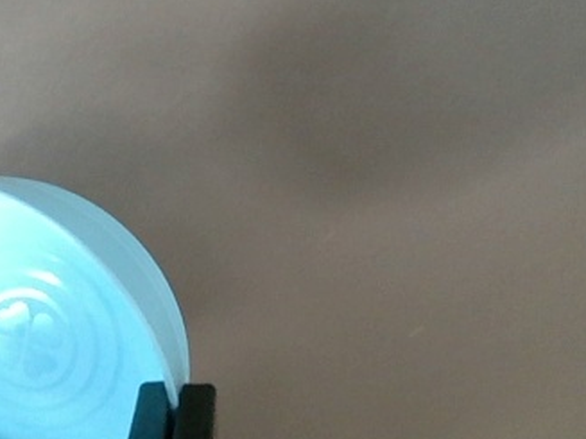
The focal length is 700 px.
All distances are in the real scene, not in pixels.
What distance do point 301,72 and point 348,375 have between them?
14.2 cm

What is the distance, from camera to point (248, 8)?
0.930 feet

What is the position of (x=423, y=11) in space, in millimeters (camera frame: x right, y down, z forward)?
(53, -86, 287)

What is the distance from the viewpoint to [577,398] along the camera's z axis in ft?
1.102

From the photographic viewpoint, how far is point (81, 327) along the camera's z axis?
0.688 feet

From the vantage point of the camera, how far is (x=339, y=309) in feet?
1.056

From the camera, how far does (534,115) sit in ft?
0.984

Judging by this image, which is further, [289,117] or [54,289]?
[289,117]

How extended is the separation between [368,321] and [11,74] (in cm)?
19.4

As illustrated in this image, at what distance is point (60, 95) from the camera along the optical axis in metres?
0.292

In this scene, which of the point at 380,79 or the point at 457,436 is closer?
the point at 380,79

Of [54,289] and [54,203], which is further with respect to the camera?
[54,289]

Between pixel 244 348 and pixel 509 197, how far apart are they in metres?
0.136

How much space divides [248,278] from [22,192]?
6.54 inches

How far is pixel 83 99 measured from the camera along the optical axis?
291 millimetres

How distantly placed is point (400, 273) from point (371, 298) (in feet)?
0.057

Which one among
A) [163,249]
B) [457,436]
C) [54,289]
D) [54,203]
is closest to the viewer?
[54,203]

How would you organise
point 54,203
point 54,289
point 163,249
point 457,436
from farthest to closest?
1. point 457,436
2. point 163,249
3. point 54,289
4. point 54,203

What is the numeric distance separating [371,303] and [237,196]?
0.257ft

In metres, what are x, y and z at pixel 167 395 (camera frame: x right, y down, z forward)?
(-0.028, 0.038, 0.152)

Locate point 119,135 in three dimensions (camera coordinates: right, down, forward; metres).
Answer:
(-0.076, -0.037, 0.297)

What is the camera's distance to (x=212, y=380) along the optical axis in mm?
331

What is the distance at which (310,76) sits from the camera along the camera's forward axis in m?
0.292
